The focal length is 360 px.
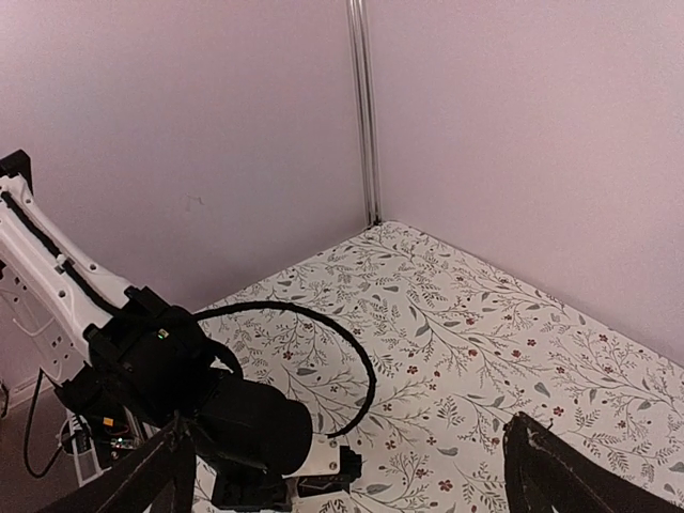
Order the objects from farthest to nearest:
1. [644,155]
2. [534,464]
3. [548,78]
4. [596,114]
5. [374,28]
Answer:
1. [374,28]
2. [548,78]
3. [596,114]
4. [644,155]
5. [534,464]

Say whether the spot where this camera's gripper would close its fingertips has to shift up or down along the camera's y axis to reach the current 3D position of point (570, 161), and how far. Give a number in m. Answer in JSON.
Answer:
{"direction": "up", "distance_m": 0.208}

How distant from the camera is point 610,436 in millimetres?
371

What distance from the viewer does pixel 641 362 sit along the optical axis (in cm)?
45.6

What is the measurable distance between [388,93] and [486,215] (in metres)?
0.358

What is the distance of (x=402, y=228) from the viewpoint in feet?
3.015

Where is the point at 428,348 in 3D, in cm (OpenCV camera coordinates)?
(13.8, 15.5, 57.4)

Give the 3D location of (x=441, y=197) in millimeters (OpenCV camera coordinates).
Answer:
(222, -128, 798)

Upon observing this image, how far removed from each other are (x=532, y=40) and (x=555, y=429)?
601mm

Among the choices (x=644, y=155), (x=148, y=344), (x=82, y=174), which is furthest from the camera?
(x=82, y=174)

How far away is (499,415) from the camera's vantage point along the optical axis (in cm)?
44.5

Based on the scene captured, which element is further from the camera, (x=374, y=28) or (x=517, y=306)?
(x=374, y=28)

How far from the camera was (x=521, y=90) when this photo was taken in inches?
21.26

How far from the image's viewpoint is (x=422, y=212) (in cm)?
86.8

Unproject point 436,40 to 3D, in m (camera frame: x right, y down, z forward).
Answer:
(0.185, -0.425, 0.625)

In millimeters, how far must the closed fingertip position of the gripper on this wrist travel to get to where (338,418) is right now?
426

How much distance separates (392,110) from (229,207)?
0.432m

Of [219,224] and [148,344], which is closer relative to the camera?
[148,344]

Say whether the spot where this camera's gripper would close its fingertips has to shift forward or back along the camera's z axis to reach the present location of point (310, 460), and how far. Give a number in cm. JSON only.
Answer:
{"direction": "forward", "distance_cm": 20.3}

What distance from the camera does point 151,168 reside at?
1.983 feet

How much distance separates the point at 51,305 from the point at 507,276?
0.747 meters

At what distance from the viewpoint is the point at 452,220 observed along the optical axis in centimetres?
79.9

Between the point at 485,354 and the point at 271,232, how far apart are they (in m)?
0.533

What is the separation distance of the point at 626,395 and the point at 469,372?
0.876ft

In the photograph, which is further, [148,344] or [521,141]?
[521,141]

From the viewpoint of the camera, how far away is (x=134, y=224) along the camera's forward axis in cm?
61.9

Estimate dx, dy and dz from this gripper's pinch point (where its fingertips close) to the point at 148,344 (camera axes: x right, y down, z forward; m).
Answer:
(-0.137, 0.010, 0.129)
